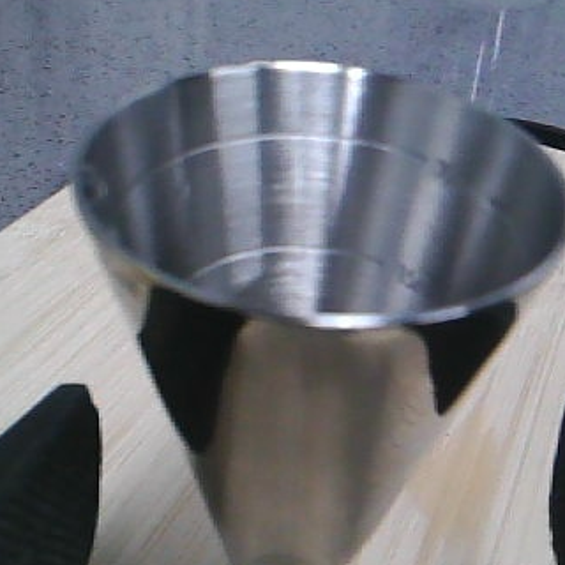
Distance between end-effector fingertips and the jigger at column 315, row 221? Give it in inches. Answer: 1.3in
